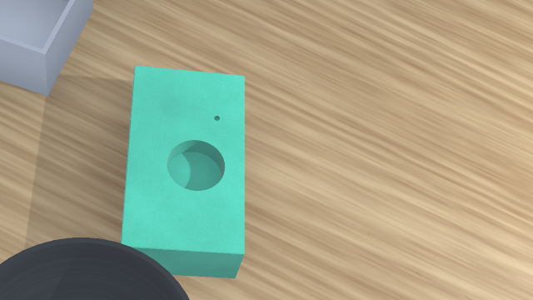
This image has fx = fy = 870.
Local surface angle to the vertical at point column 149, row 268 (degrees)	8
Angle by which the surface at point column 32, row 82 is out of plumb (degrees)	0
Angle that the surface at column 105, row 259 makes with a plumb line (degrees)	16
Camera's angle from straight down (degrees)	32
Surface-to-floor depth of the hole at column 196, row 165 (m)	0.016
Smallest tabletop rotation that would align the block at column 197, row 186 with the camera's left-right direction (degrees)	89
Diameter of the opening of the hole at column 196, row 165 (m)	0.039
